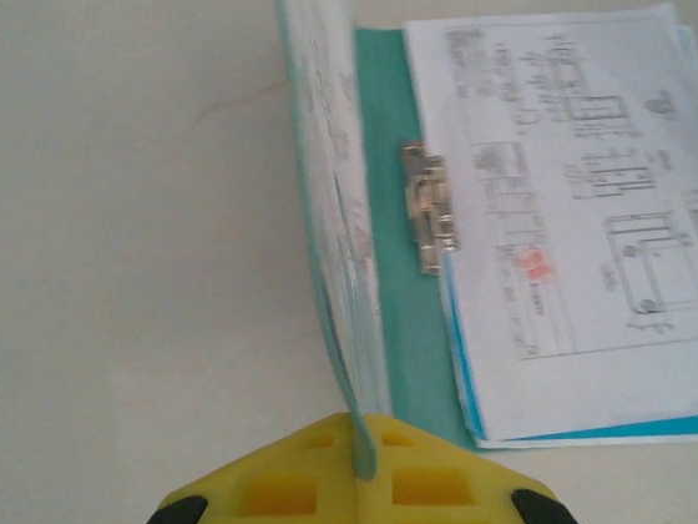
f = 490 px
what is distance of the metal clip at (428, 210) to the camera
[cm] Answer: 31.9 cm.
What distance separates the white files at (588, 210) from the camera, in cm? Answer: 31.9 cm.
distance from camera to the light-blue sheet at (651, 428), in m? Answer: 0.271 m.
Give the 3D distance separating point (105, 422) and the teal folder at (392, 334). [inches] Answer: 6.6 in.
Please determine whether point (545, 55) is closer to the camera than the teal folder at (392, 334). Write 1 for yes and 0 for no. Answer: 0
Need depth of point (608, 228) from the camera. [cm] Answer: 31.4 cm.
